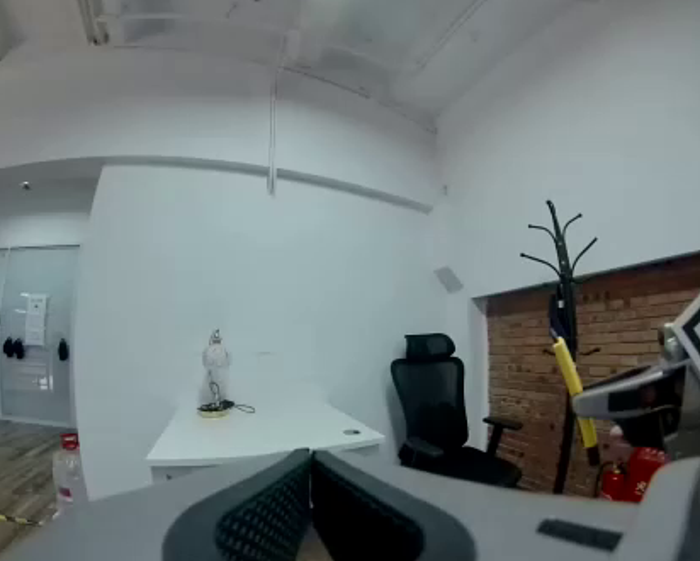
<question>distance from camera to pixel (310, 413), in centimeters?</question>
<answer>112.0</answer>
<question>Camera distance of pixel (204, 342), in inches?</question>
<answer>45.4</answer>
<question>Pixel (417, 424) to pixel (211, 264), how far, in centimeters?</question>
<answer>147.8</answer>
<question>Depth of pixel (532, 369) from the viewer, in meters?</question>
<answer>1.538</answer>
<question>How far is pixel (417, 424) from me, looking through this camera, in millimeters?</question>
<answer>1344</answer>
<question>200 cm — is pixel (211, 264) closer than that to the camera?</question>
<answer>Yep.</answer>
